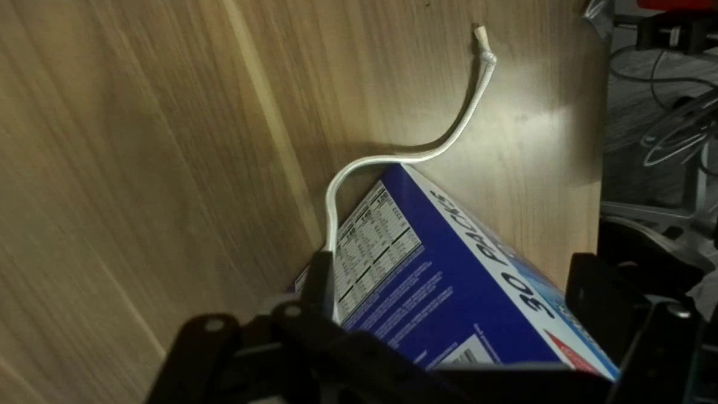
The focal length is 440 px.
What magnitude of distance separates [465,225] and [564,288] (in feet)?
0.873

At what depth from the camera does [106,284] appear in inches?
13.66

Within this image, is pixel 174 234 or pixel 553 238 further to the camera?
pixel 553 238

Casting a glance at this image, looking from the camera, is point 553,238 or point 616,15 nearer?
point 616,15

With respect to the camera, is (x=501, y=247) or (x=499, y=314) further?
(x=501, y=247)

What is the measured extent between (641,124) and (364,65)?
131.7 cm

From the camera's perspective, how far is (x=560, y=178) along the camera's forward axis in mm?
415

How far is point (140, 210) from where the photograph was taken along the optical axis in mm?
327

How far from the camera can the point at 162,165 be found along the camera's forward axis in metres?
0.316

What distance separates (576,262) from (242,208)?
0.255 metres

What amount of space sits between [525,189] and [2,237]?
0.419 m

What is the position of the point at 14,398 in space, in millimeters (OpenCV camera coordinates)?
(-290, 166, 375)

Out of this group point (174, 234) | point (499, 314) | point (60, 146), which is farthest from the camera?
point (174, 234)

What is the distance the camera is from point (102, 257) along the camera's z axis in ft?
1.102

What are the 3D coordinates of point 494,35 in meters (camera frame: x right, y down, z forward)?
(0.104, -0.128, 0.335)

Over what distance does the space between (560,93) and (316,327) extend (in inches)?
13.57

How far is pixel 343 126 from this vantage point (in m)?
0.337

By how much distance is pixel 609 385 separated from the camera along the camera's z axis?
0.089 m

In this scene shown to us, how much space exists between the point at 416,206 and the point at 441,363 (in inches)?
4.48

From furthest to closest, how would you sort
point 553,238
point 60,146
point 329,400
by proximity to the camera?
1. point 553,238
2. point 60,146
3. point 329,400

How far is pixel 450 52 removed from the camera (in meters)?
0.332

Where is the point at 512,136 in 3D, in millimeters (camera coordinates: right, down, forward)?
(134, -57, 379)

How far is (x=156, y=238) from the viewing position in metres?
0.340
